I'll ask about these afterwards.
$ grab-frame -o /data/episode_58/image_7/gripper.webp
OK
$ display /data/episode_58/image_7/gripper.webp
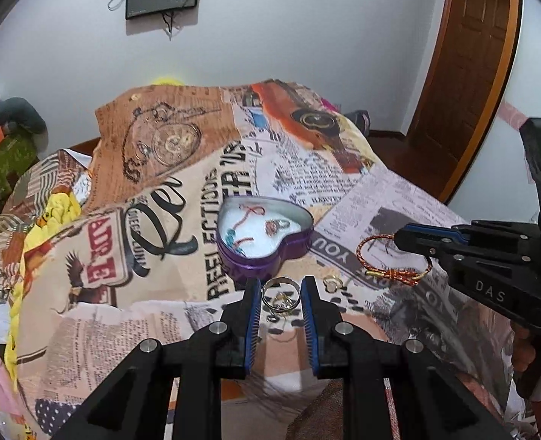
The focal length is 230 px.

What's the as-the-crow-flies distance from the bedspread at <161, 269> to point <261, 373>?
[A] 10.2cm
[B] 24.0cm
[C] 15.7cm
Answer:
C
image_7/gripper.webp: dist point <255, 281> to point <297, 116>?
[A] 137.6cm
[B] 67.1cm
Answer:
B
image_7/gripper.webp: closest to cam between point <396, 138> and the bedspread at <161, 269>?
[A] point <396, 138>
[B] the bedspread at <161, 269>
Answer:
B
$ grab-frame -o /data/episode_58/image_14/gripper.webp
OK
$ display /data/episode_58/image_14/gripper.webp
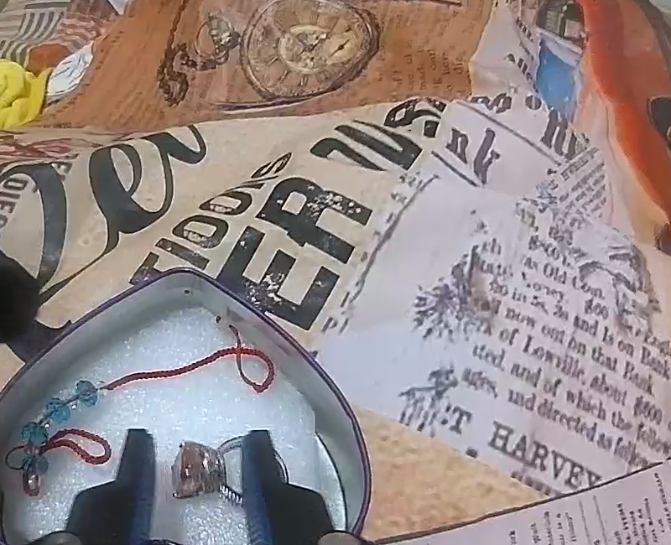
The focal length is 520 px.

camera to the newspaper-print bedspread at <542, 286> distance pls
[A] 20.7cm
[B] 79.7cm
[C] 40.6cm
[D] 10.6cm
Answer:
A
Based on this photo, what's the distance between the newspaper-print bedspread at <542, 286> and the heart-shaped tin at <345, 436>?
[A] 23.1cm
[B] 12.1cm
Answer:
B
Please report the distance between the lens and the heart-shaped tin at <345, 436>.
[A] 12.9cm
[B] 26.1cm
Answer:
A
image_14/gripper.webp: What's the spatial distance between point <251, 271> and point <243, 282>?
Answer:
0.5cm
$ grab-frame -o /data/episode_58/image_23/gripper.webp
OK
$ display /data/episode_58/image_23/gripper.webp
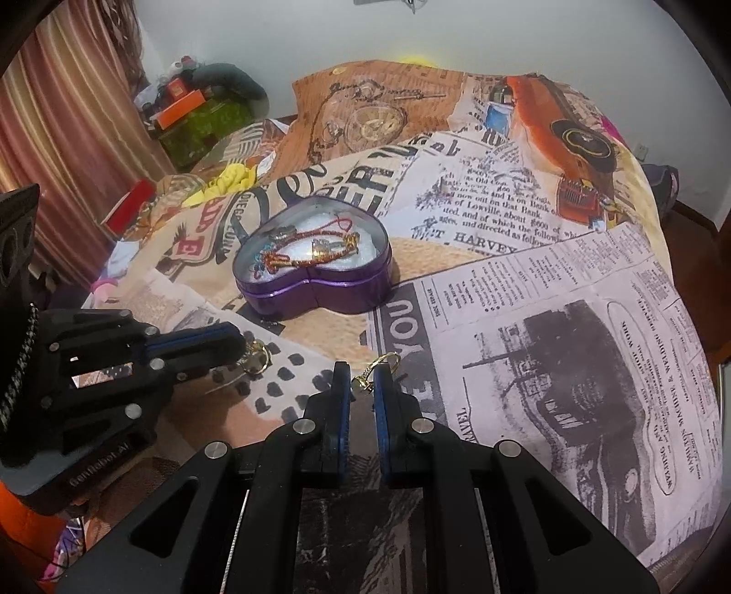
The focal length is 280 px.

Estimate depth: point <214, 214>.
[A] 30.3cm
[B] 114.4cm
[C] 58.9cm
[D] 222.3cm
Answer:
A
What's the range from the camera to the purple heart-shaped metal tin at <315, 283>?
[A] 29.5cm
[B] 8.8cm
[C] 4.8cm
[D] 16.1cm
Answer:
D
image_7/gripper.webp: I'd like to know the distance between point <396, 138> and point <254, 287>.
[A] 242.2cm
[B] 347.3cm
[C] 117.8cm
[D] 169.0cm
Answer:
A
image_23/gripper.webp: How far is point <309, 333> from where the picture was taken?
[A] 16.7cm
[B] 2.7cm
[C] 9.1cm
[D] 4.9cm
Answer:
A
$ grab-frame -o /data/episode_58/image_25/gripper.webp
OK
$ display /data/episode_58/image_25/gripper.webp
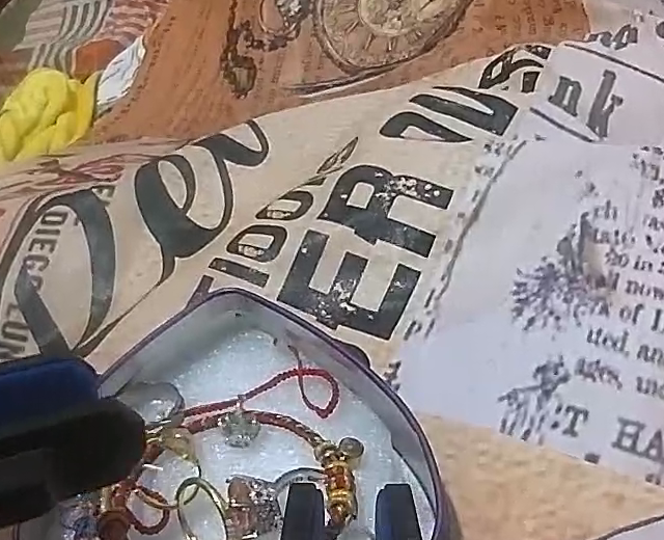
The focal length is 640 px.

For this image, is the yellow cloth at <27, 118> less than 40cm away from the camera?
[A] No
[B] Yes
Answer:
A
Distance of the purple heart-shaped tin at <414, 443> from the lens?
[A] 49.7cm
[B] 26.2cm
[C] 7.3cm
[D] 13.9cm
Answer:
D
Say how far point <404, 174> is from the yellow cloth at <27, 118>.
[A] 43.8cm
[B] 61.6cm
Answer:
A
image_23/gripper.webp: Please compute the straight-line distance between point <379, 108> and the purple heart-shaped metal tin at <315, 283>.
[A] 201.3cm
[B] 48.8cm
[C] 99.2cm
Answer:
B
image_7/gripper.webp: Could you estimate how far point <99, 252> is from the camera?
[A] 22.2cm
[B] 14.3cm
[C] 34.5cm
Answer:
A
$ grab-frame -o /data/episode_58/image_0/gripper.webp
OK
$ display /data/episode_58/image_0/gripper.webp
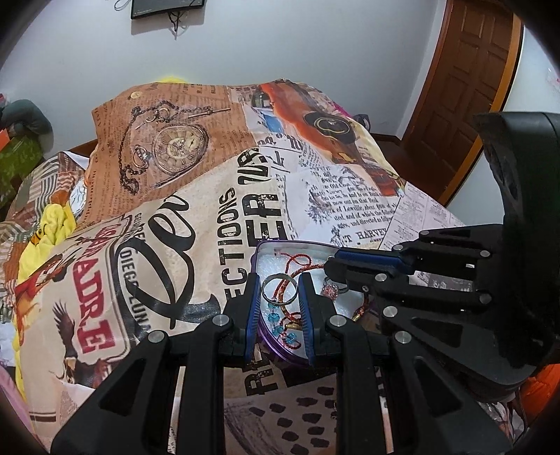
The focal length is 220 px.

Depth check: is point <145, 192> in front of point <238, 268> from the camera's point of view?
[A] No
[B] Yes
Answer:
A
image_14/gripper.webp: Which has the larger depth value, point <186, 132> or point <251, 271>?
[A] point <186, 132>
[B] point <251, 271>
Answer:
A
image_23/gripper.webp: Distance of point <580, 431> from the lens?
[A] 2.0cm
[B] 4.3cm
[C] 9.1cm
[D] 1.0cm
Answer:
C
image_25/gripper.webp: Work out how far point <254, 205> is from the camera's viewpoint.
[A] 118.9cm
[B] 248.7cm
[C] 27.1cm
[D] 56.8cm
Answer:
C
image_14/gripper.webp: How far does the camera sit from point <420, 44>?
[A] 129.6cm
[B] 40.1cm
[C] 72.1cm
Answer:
B
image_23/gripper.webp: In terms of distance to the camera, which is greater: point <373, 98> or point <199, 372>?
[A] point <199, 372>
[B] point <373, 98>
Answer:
B
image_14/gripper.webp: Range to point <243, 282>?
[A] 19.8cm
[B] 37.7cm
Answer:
A
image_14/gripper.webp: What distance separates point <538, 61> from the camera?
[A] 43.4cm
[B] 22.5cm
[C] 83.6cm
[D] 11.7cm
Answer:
A
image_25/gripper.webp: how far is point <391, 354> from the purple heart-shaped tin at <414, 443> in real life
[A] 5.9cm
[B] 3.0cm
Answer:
A
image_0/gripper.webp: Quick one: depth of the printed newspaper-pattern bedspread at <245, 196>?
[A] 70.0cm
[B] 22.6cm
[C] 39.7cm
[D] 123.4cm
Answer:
B
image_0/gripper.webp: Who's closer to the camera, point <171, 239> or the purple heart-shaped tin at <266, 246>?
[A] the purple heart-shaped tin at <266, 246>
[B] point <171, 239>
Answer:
A
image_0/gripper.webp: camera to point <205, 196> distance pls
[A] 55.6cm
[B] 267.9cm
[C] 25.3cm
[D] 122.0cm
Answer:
C
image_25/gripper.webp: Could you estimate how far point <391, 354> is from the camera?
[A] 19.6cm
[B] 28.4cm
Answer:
A
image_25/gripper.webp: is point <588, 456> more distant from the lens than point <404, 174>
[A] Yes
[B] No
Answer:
B
